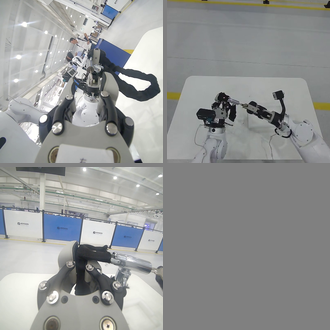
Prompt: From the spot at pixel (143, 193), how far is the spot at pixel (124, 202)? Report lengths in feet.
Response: About 4.0 ft apart.

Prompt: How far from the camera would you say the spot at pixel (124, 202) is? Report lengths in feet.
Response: Estimated at 16.9 ft.

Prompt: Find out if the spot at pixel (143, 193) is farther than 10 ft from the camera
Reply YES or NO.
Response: YES

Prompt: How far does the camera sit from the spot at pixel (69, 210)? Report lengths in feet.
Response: 18.4 ft or so.

